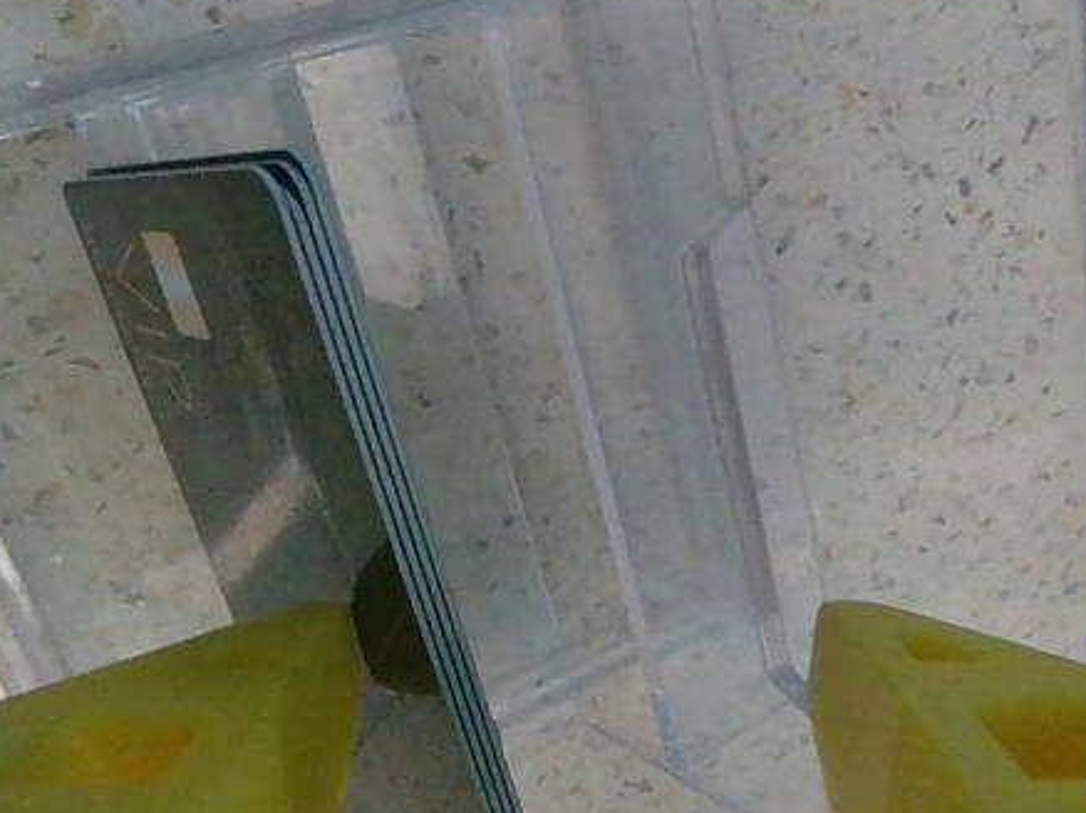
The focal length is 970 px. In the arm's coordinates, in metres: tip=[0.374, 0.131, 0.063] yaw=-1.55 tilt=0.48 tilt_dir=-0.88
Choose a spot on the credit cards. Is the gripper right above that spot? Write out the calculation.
Credit cards: at (241, 355)
Going straight down, the gripper lands at: (446, 477)
Offset right in the image ≈ -0.028 m
Offset up in the image ≈ 0.030 m
Image right, in the arm's axes = (cos(yaw), sin(yaw)) = (cos(-1.55), sin(-1.55)) = (0.021, -1.000)
Image up, in the arm's axes = (-sin(yaw), cos(yaw)) = (1.000, 0.021)
Move = offset right × image right + offset up × image up = -0.028 × (0.021, -1.000) + 0.030 × (1.000, 0.021) = (0.029, 0.029) m
New position = tip + move = (0.374, 0.131) + (0.029, 0.029) = (0.403, 0.160) m
Distance to move = √(0.029² + 0.029²) = 0.041 m
Lined up (within 0.02 m)? 0.041 ≥ 0.02, so no
